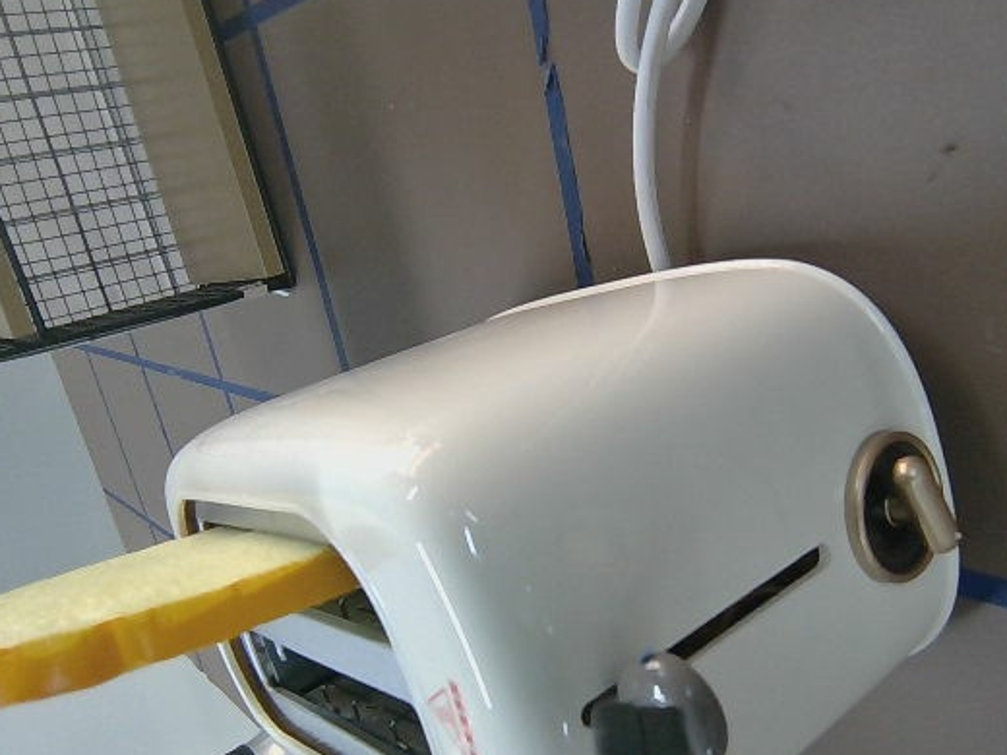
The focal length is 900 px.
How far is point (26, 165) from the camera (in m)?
0.649
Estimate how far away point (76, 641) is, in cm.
20.0
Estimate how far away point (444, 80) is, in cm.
38.0
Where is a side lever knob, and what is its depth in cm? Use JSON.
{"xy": [669, 695], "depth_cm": 16.4}
